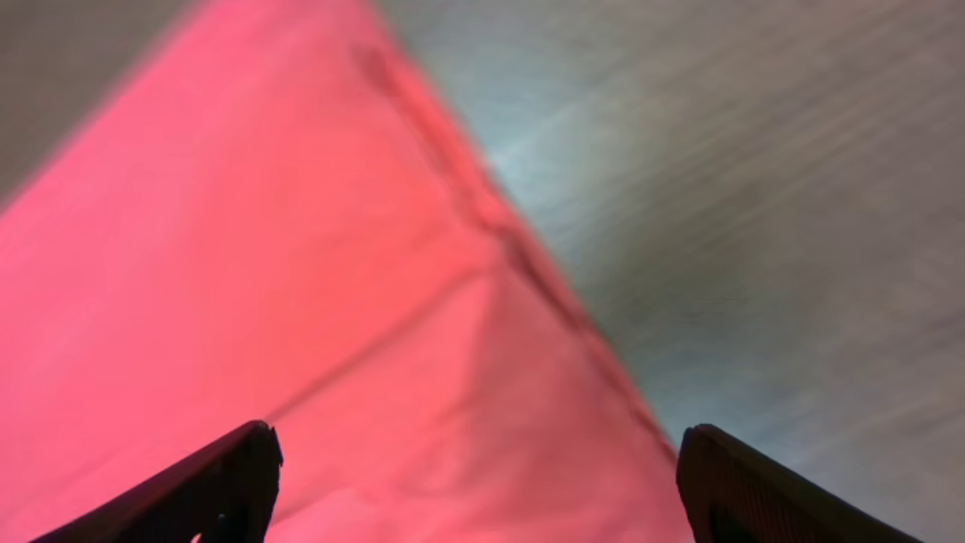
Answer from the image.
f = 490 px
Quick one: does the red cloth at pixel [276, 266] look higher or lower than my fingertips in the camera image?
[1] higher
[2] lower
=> 1
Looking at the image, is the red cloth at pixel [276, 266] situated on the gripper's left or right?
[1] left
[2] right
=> 1
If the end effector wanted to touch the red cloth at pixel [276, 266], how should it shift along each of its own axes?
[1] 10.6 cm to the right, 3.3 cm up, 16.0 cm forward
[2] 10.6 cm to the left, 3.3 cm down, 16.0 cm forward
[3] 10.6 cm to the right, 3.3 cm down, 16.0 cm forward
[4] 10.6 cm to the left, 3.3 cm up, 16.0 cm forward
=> 2
